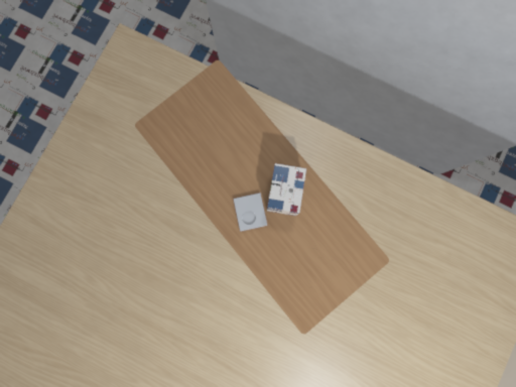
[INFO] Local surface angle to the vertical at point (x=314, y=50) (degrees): 0
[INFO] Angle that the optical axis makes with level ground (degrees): 83
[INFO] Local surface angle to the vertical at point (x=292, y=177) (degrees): 90
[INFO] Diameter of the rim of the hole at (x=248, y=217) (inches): 1
